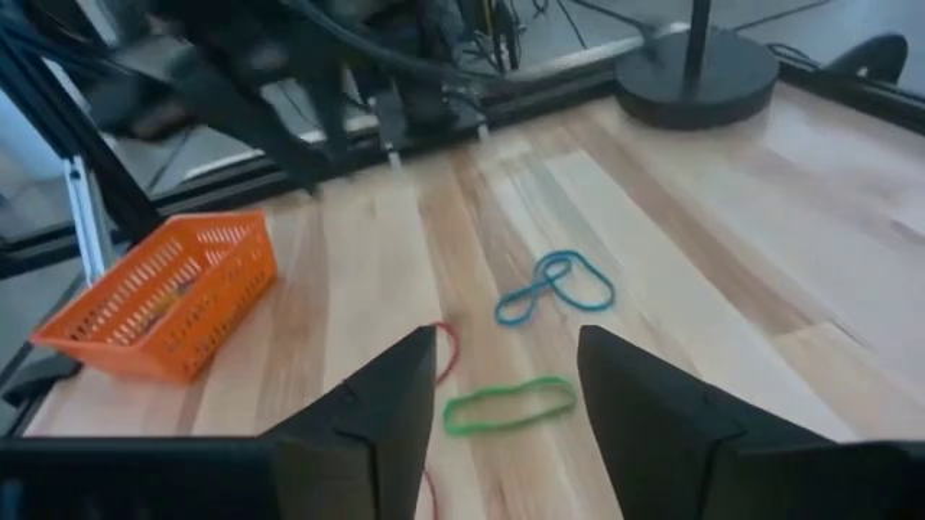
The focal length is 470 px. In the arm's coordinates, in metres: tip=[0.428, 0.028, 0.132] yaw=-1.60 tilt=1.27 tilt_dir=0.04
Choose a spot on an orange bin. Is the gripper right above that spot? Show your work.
Orange bin: at (155, 302)
Spot straight below the gripper: below the image
Gap right in the image ≈ -0.316 m
Gap up in the image ≈ 0.223 m
Image right, in the arm's axes = (cos(yaw), sin(yaw)) = (cos(-1.60), sin(-1.60)) = (-0.029, -1.000)
Image up, in the arm's axes = (-sin(yaw), cos(yaw)) = (1.000, -0.029)
Move = gap right × image right + gap up × image up = -0.316 × (-0.029, -1.000) + 0.223 × (1.000, -0.029) = (0.232, 0.310) m
Goal = tip + move = (0.428, 0.028) + (0.232, 0.310) = (0.660, 0.338) m
Length of the move = √(0.232² + 0.310²) = 0.387 m
Lined up (within 0.02 m)? 0.387 ≥ 0.02, so no
